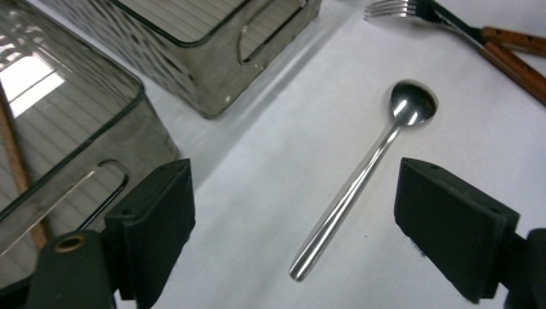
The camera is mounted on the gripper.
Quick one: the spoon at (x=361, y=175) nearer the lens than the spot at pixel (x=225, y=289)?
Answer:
no
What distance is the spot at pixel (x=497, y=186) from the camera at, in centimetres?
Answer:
It's 19.8 cm away.
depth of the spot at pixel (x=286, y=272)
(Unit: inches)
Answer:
Looks like 6.7 in.
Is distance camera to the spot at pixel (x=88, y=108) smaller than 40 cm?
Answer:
yes
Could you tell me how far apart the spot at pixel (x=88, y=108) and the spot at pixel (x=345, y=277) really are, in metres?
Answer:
roughly 0.217 m
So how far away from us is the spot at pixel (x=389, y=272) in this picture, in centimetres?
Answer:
17.3 cm or so.
